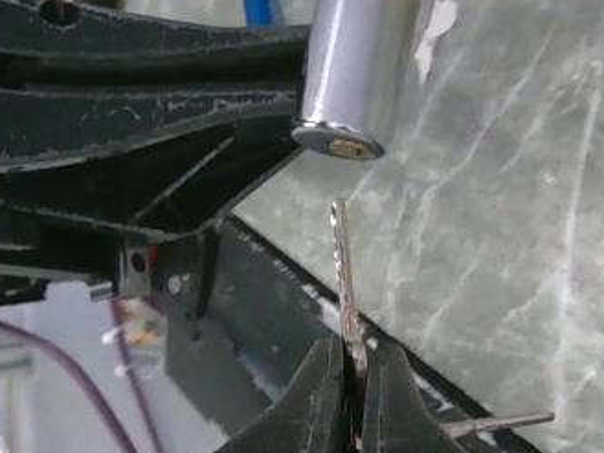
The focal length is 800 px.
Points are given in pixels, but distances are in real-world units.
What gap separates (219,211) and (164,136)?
4.7cm

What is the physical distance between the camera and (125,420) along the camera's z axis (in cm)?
59.7

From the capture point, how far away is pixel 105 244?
0.243 metres

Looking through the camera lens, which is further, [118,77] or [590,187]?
[590,187]

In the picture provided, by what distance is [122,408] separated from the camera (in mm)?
599

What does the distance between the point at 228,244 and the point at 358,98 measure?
0.269 m

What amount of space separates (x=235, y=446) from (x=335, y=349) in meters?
0.044

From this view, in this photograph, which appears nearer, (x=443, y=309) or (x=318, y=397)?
(x=318, y=397)

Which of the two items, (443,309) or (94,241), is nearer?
(94,241)

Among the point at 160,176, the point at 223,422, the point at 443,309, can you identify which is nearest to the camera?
the point at 160,176

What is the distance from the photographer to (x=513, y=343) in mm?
269

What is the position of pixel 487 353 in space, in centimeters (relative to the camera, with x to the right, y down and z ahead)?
(6.7, 4.6, 28.0)

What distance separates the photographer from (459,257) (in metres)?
0.289

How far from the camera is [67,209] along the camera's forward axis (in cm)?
21.5

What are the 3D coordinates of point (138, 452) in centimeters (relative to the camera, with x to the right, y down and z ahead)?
(-11.5, 16.2, 57.9)

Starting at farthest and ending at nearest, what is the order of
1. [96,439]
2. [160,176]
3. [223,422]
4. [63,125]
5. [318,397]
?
1. [96,439]
2. [223,422]
3. [160,176]
4. [63,125]
5. [318,397]

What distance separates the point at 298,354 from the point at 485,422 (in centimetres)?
12.9

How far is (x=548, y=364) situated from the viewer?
25.6 centimetres

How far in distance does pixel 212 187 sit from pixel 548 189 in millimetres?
106

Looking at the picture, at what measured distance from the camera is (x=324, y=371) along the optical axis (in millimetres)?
120

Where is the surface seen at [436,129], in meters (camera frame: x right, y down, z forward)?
(0.050, -0.036, 0.295)

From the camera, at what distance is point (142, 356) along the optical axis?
1.820ft

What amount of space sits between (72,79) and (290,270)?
20.8 cm
